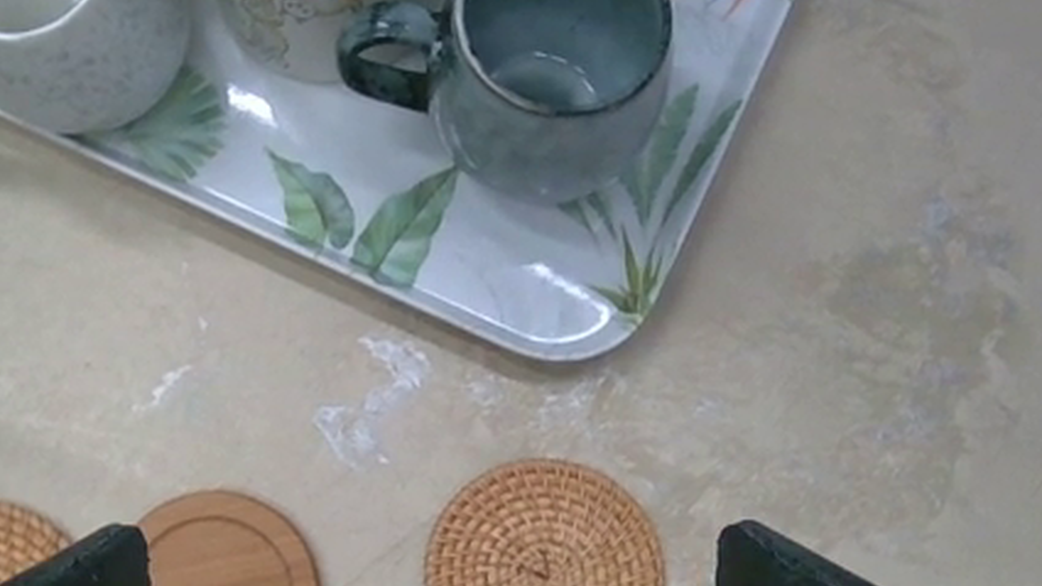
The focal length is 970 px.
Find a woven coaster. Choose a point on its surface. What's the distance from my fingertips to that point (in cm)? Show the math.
Where the fingertips would meet: at (430, 539), depth: about 15.0 cm
Woven coaster: at (545, 552), depth: about 40.5 cm
Ahead = object depth - fingertip depth = 40.5 - 15.0 = 25.5 cm
Right of the fingertips: about 4.6 cm
Down from the fingertips: about 3.3 cm
Total distance = sqrt(ahead^2 + right^2 + down^2) = sqrt(25.5^2 + 4.6^2 + 3.3^2) = 26.1 cm
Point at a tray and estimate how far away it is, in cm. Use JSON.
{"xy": [550, 283], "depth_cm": 42.2}
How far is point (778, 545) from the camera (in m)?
0.13
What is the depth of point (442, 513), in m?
0.41
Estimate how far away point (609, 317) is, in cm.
42.0
